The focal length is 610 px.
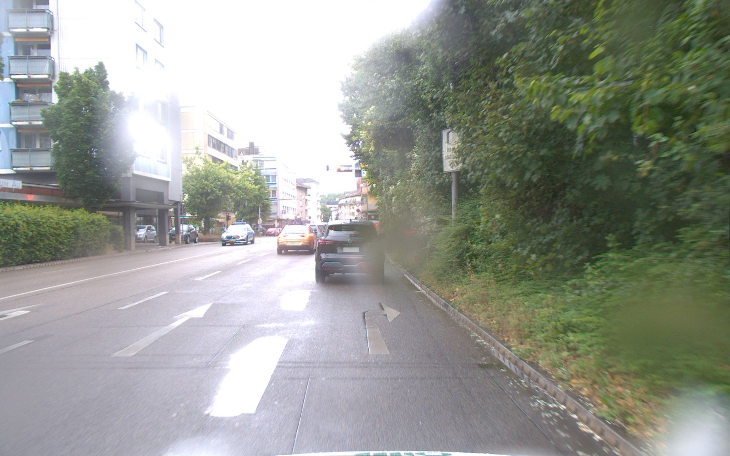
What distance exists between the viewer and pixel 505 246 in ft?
28.0

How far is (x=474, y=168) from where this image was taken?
29.1 feet

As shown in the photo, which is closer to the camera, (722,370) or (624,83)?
(722,370)

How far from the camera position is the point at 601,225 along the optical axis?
8.32 m

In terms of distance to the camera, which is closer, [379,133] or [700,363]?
[700,363]

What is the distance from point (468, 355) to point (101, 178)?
3155 cm

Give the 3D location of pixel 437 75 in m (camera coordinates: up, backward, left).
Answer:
(2.62, -11.31, -1.23)

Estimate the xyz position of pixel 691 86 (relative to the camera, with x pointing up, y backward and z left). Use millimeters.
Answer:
(886, -4139, -2159)

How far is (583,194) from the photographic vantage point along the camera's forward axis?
7.27 meters

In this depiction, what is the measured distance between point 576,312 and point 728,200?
2.59 metres

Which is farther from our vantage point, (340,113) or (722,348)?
(340,113)

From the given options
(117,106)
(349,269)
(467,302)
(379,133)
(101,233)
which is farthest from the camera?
(117,106)

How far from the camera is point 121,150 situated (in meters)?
35.2

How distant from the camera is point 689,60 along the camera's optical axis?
13.3 feet

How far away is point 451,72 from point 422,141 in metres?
3.00

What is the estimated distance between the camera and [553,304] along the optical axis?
7542 millimetres

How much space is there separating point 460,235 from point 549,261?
135 inches

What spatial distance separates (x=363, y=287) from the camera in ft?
49.5

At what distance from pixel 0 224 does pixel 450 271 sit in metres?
19.2

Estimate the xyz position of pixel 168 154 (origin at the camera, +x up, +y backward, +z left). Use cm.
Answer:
(502, -4600, 1519)

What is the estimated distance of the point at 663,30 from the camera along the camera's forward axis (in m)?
4.52

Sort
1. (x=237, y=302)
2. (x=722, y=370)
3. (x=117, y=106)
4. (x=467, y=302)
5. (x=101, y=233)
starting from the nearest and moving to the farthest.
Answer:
(x=722, y=370)
(x=467, y=302)
(x=237, y=302)
(x=101, y=233)
(x=117, y=106)

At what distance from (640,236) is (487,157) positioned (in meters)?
1.95
